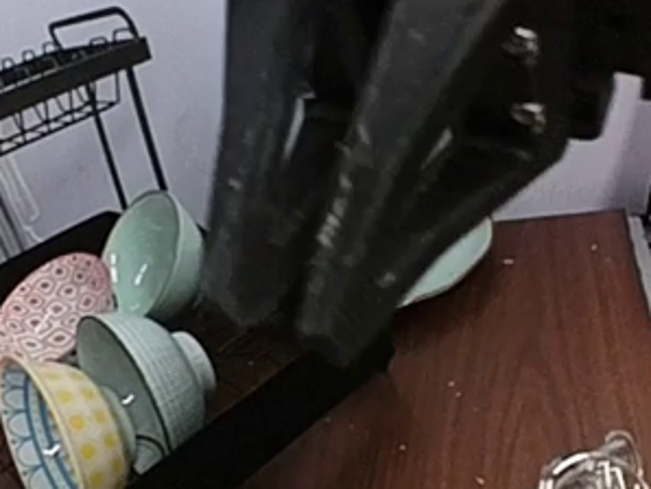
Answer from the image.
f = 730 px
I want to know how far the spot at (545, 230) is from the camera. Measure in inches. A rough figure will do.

Its depth is about 24 inches.

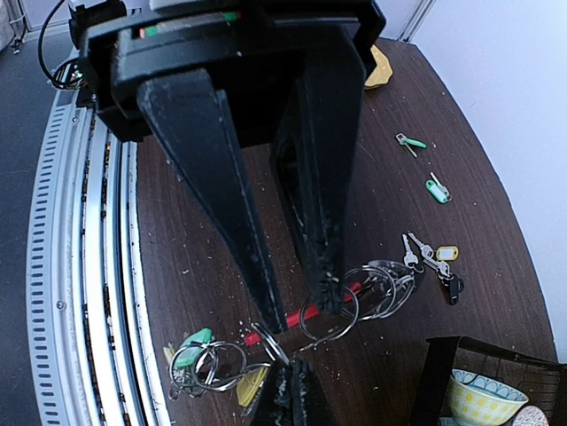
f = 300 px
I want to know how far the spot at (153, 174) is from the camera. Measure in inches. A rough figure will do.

Its depth is about 15 inches.

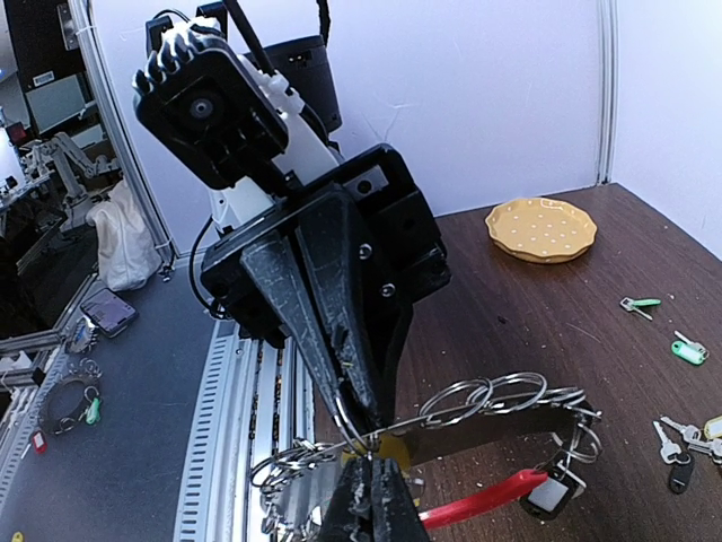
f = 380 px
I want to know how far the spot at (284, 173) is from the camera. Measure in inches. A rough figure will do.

Its depth is about 6 inches.

